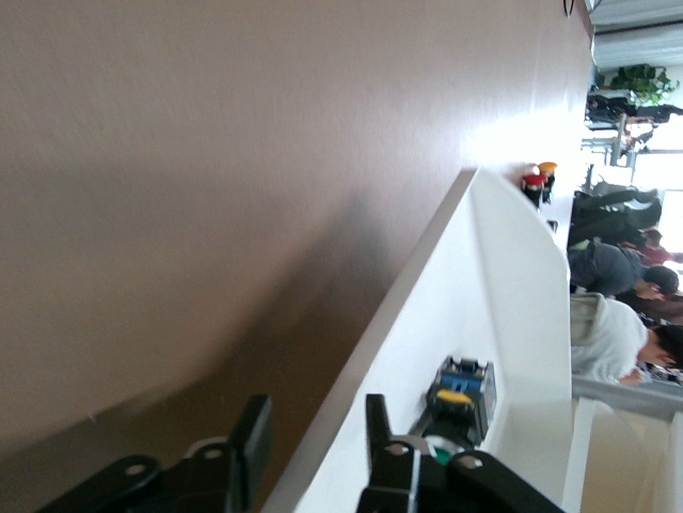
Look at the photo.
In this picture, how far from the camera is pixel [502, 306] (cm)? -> 35.3
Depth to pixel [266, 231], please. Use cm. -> 22.9
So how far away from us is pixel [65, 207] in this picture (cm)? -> 14.6
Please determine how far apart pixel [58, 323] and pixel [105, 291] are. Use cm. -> 1.9
